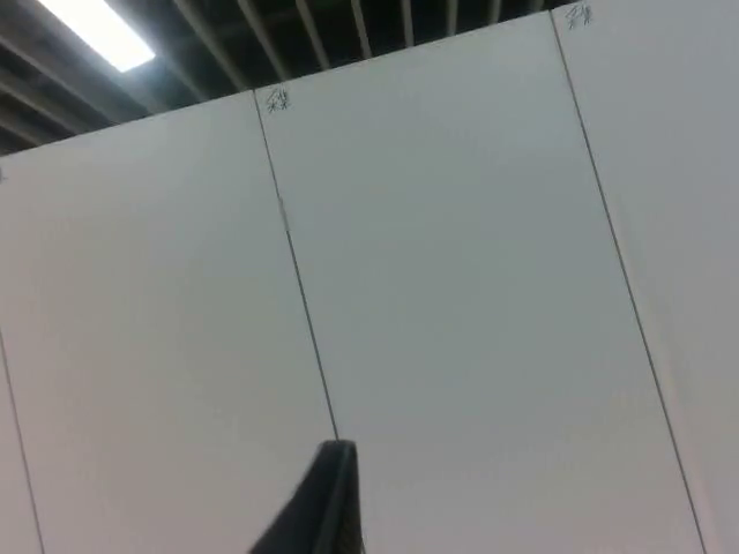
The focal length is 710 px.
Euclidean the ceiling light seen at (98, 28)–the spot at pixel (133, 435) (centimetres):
168.1
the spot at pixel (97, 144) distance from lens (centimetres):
100.4
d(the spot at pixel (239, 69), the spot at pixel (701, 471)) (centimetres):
262.2
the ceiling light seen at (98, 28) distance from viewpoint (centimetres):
219.3
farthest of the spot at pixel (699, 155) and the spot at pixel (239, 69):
spot at pixel (239, 69)
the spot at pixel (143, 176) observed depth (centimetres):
98.5
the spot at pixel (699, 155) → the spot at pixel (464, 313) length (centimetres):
34.2
